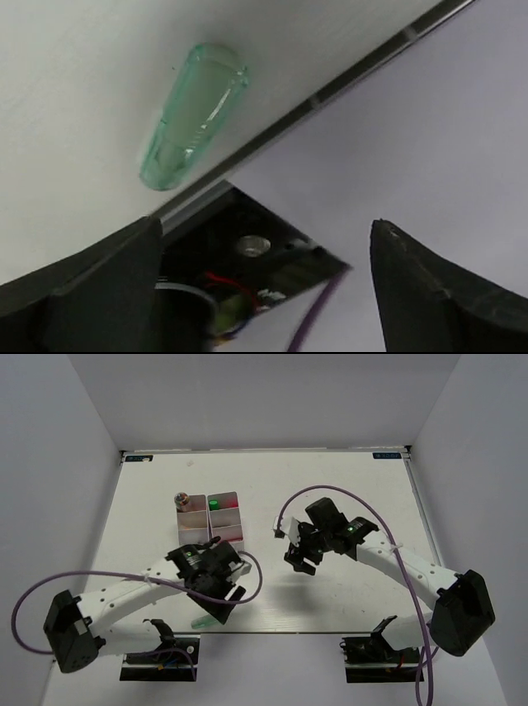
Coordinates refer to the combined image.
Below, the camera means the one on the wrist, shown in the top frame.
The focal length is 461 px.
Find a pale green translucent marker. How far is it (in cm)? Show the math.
Position in the image: (193, 116)
Opposite edges: (165, 106), (216, 131)
Apparent size = √((216 - 165)² + (131 - 106)²) = 57 px
Real size ≈ 2.6 cm
Distance from the camera = focal length × real size / apparent size = 461 × 2.6 / 57 = 21.0 cm
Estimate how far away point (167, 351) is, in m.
0.252
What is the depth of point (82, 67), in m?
0.196
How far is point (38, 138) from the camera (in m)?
0.219
